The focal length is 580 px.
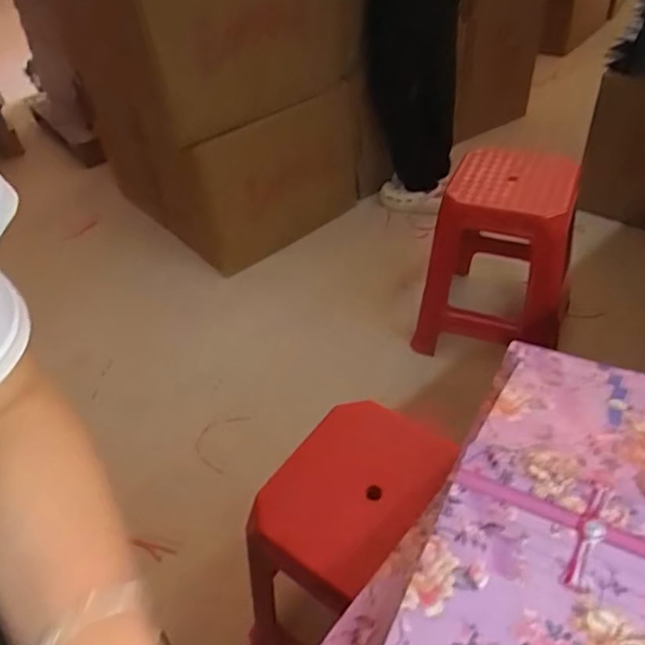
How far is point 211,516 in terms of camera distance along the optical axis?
4.743 feet

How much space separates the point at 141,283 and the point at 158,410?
0.561 m

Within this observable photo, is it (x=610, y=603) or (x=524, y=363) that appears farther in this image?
(x=524, y=363)

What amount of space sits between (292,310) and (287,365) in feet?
0.629

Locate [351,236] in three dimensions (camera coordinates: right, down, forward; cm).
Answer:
(10.1, -29.9, 200.6)

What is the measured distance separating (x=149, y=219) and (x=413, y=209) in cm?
114.2

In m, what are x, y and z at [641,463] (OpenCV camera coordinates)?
(0.200, 0.089, 0.364)

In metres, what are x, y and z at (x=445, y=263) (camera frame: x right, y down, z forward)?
(0.321, -0.154, 1.513)

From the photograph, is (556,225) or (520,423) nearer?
(520,423)

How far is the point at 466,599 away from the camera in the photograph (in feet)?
1.041

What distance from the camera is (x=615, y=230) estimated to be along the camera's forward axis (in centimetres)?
190.4

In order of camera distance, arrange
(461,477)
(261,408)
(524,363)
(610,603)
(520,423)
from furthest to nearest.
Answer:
(261,408)
(524,363)
(520,423)
(461,477)
(610,603)

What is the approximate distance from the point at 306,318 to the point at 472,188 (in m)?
0.777

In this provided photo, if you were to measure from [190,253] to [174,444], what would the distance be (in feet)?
2.445

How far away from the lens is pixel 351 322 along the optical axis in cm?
185.5

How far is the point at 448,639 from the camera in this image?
0.308m

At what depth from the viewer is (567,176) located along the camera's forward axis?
1329 millimetres

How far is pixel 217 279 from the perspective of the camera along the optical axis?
2196 millimetres

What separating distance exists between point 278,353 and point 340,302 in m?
0.298

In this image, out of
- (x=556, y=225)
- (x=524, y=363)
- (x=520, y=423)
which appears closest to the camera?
(x=520, y=423)

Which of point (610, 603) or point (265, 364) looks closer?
point (610, 603)

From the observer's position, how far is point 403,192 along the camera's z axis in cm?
211.8

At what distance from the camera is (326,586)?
0.744 metres
